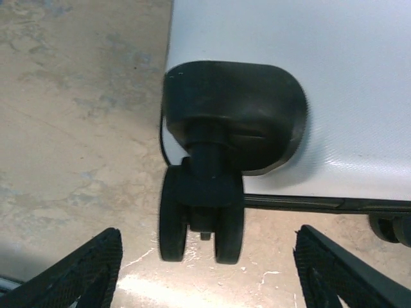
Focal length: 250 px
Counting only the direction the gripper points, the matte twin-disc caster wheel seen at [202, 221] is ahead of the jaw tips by 0.030m.
